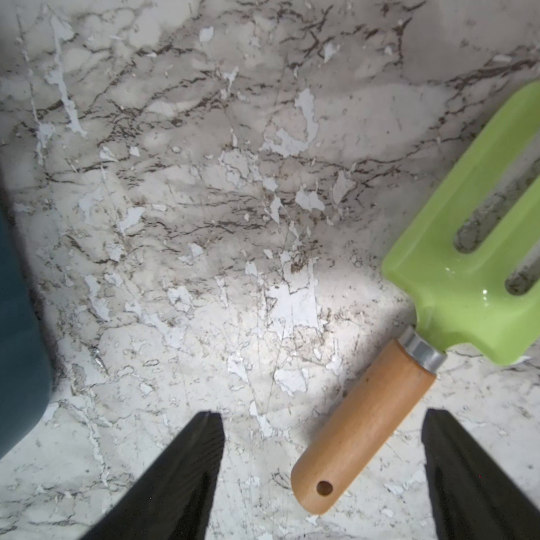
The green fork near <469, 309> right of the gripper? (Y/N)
Y
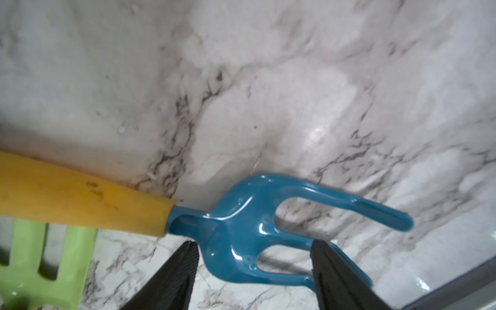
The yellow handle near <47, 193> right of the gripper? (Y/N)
N
